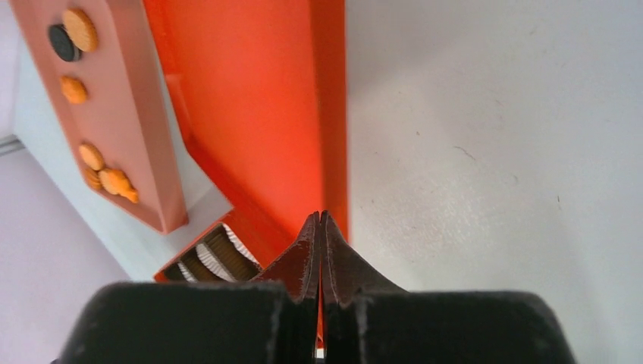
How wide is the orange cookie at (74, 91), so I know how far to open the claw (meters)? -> 0.038
